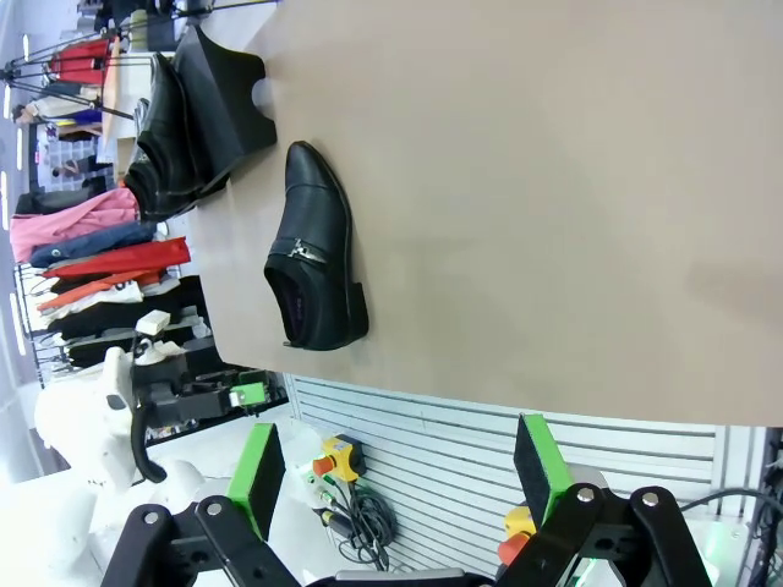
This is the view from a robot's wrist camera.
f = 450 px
Operator: Planning a pinch grasp: is the shoe near (311, 257) narrower than the 240 millimeters finger gap? Write 1 for yes and 0 for no.
Robot: 1
Operator: From where this photo was taken, how far away is the stand near (225, 92) in mm? No need to be exact.
Robot: 585 millimeters.
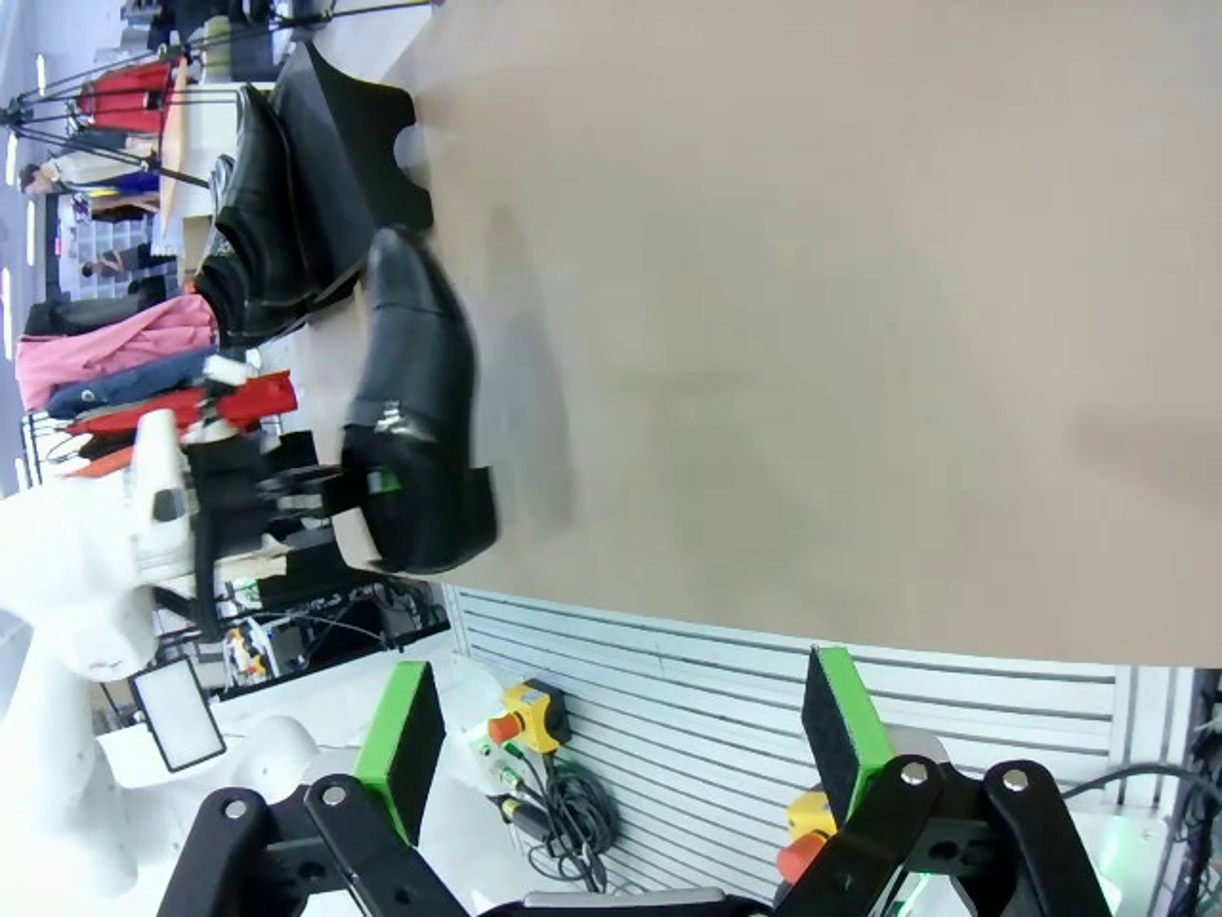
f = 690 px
Operator: Planning a pinch grasp: is the held shoe near (411, 423) narrower than the 60 millimeters finger gap? Write 1 for yes and 0 for no.
Robot: 0
Operator: From where this photo was taken, how far away is the held shoe near (411, 423) in mm? No need to be exact.
Robot: 484 millimeters.
